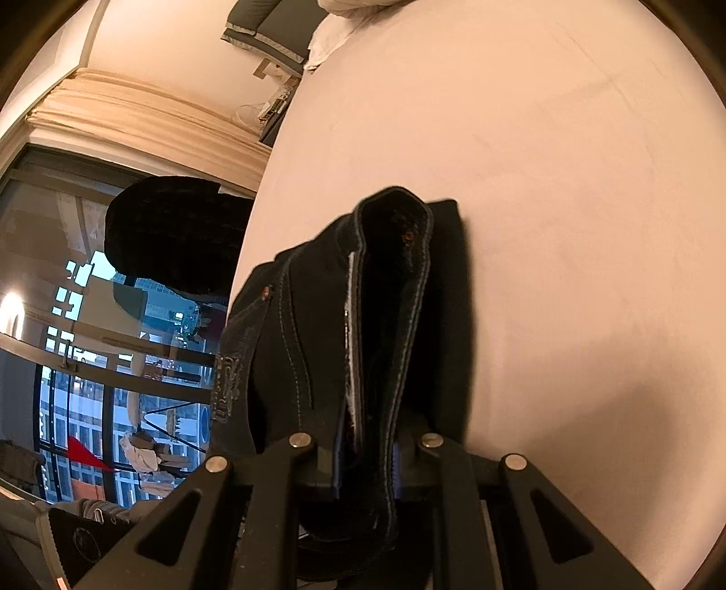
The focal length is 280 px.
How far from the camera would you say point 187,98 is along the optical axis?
1.305 meters

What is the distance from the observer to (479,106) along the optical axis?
16.0 centimetres

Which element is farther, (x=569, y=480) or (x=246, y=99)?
(x=246, y=99)

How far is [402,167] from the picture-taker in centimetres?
21.4

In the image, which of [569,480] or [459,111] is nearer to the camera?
[569,480]

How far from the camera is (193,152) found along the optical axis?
1339 mm

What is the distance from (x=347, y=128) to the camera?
0.336 metres

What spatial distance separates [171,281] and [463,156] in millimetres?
1325

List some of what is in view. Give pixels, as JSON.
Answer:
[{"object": "large window", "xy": [91, 386]}, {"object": "waistband", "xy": [390, 317]}]

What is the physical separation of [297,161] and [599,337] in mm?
519

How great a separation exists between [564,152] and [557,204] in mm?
37

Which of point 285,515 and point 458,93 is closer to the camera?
point 285,515

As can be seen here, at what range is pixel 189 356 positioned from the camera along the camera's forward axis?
1.310 meters

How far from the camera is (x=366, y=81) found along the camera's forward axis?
35.8 cm

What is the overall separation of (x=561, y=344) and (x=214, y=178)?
189.0 centimetres

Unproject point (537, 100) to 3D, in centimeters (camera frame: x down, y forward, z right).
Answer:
(-14.1, 11.9, 12.0)

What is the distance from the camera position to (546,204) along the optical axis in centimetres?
11.2

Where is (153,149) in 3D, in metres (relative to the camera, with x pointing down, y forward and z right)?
(-0.986, 1.148, -1.260)
